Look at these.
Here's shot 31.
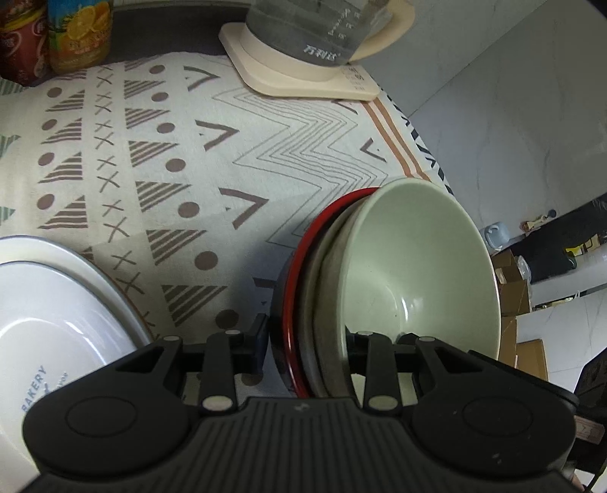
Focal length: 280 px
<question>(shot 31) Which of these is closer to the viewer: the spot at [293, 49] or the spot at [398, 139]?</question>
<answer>Should be the spot at [293, 49].</answer>
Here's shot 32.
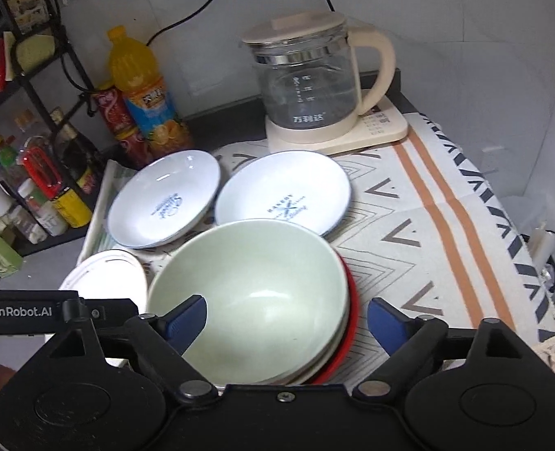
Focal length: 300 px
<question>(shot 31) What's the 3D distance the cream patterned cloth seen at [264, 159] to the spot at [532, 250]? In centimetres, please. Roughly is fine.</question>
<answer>Estimated: 180 centimeters.</answer>
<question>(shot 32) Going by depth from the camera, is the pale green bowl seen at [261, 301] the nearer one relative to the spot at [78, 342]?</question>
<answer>no</answer>
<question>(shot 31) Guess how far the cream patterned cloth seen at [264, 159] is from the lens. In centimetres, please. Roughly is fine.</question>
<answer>About 26 centimeters from the camera.</answer>
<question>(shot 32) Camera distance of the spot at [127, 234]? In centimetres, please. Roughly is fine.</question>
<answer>Around 43 centimeters.</answer>
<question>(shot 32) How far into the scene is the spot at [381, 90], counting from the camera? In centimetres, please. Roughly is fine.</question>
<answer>I'd say 41 centimeters.</answer>
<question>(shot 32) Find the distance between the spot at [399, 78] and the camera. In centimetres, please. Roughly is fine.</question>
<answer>That's 52 centimeters.</answer>
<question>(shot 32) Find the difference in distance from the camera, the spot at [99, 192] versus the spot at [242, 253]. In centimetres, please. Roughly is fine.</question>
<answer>19 centimeters more distance.</answer>
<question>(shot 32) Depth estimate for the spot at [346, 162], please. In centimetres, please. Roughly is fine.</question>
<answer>Looks like 42 centimeters.</answer>
